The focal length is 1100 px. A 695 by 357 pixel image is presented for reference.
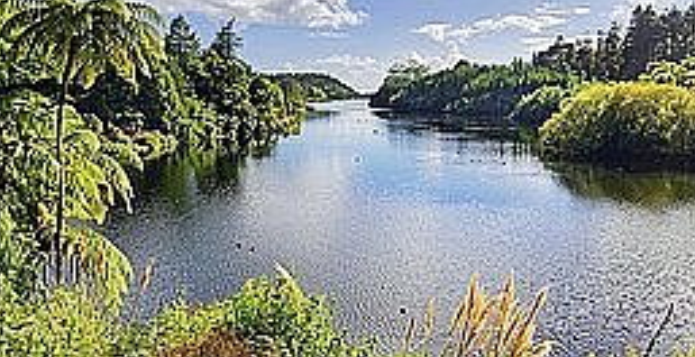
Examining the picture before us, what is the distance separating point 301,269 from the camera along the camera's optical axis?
25.0 m

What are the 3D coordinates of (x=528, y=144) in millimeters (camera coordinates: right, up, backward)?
(11008, 2055, -66050)

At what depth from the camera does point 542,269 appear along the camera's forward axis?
24865 millimetres

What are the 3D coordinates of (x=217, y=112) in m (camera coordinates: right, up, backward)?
(-7.75, 4.04, -68.52)

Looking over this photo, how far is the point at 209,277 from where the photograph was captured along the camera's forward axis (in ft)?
77.0

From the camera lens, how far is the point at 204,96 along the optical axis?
6831 cm

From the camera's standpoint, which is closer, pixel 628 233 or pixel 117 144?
pixel 117 144

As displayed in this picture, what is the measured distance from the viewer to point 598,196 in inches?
1546

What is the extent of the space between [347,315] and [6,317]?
1378 centimetres

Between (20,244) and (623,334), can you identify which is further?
(623,334)

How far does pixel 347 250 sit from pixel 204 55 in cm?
4813

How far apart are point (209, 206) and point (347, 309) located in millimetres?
15100

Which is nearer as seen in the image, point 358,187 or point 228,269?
point 228,269

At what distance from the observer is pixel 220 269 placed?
24.5 metres

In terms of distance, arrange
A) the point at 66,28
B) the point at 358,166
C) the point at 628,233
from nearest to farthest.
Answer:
the point at 66,28, the point at 628,233, the point at 358,166

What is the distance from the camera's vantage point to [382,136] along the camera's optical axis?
77884 millimetres

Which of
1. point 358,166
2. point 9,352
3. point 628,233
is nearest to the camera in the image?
point 9,352

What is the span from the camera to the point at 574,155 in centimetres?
5606

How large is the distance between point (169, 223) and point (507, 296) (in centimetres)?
2153

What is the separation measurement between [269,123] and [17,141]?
64.4 metres

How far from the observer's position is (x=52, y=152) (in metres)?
12.6

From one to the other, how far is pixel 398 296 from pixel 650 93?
35739mm

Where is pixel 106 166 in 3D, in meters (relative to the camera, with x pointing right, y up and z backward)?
(-2.93, 0.15, -14.08)
